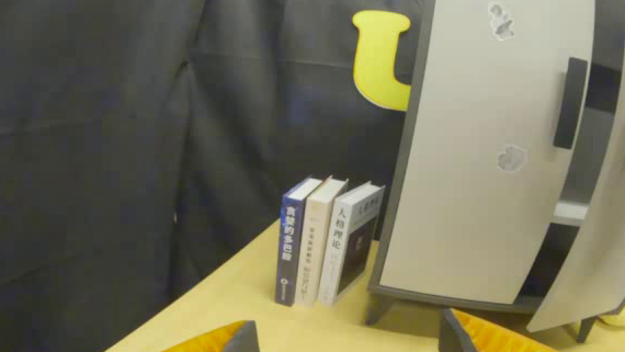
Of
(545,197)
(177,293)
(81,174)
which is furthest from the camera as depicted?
(177,293)

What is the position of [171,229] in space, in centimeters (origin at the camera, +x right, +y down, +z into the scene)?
(-46.9, 20.8, 109.0)

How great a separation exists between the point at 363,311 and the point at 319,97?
65.8cm

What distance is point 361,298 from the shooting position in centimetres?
70.3

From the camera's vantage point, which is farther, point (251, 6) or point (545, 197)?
point (251, 6)

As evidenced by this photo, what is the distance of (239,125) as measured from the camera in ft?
3.447

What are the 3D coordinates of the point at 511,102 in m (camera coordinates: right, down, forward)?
(0.263, -0.107, 0.401)

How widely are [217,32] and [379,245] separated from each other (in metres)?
0.867

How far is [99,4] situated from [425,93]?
2.679ft

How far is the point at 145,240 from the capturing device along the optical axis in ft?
3.276

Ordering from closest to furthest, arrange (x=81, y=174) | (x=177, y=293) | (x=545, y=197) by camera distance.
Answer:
(x=545, y=197) < (x=81, y=174) < (x=177, y=293)

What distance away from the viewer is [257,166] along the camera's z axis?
1.080m

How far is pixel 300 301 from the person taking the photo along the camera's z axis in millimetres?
665

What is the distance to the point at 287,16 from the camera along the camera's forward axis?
0.930 meters

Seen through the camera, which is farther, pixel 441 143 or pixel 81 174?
pixel 81 174

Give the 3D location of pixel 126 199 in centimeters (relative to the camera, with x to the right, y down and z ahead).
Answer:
(-53.9, 8.5, 91.5)

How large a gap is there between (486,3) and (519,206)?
1.074 ft

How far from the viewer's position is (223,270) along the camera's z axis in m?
0.744

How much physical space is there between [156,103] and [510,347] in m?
1.019

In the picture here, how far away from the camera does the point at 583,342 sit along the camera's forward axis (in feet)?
1.640

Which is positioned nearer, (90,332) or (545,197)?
(545,197)

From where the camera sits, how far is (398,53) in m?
0.877

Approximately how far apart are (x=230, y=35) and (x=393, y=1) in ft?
1.632
